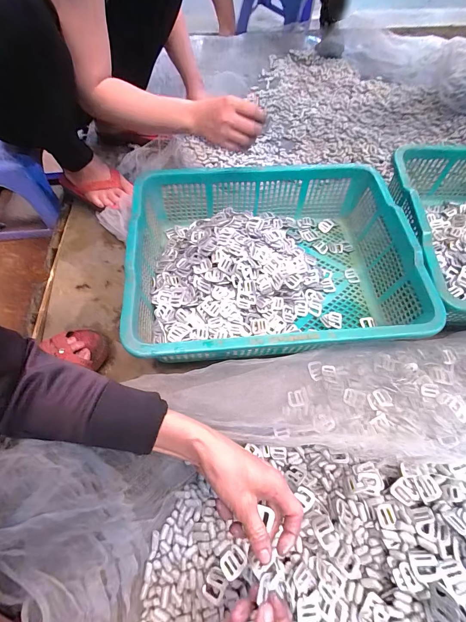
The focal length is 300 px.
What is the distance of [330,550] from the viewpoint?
36.4 cm

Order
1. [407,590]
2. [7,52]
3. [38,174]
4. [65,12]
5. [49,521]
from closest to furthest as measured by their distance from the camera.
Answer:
[407,590]
[49,521]
[65,12]
[7,52]
[38,174]

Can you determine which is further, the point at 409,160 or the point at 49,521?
the point at 409,160

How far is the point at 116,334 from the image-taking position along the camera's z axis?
1.793 ft

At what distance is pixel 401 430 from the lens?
41.8cm

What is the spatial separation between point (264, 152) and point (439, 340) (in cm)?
64.2

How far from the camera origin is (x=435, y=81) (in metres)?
1.006

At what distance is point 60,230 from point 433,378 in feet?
2.590

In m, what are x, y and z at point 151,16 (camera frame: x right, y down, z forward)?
(-0.205, -0.746, 0.749)

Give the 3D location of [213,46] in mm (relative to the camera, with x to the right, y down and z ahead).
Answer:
(-78, -1051, 1176)

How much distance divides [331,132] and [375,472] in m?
0.870

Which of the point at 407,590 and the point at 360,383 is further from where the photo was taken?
the point at 360,383

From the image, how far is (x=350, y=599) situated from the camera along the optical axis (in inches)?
13.53

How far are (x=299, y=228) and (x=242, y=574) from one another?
2.020 ft

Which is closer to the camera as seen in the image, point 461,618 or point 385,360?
point 461,618

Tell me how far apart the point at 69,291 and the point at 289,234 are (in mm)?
472

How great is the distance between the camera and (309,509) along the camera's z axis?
39.4 cm

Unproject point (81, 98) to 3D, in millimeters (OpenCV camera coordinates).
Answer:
(-260, -365, 509)

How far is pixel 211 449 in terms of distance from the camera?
0.963 ft

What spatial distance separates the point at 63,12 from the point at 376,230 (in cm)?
61.9

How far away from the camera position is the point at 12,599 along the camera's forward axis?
1.190 ft

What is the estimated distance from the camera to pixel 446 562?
314 mm

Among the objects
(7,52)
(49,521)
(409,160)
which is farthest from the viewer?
(409,160)
